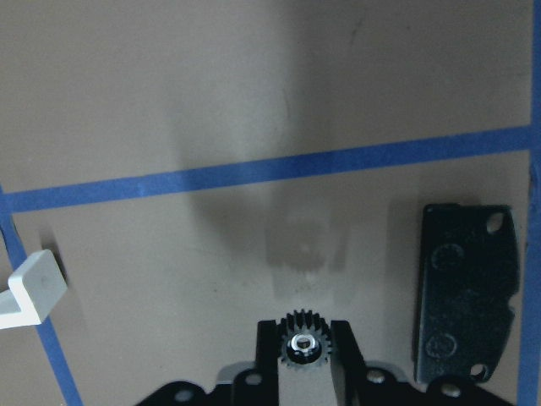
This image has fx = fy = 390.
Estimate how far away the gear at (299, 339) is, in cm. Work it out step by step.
Actual size ≈ 1.8 cm
Edges: (281, 341), (329, 337)
Apparent size = √((329 - 281)² + (341 - 337)²) = 48 px
Depth = focal length · actual size / apparent size = 390 · 1.8 / 48 = 14.6 cm
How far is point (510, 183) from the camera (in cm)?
16.4
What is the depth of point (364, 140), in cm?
16.3
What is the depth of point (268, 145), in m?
0.17
